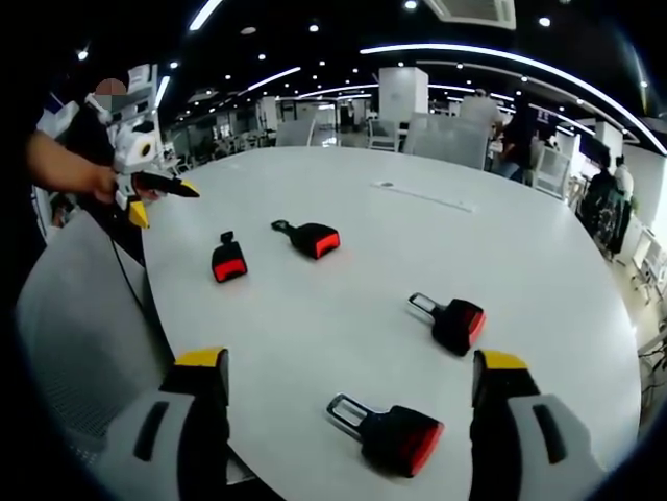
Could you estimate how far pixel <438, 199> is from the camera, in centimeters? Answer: 50.0 centimeters.
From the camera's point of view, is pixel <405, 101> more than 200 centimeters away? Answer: Yes.
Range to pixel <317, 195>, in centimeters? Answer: 53.7 centimeters.
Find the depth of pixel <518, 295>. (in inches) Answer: 9.0 inches.
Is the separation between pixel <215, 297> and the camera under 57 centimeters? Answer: Yes.
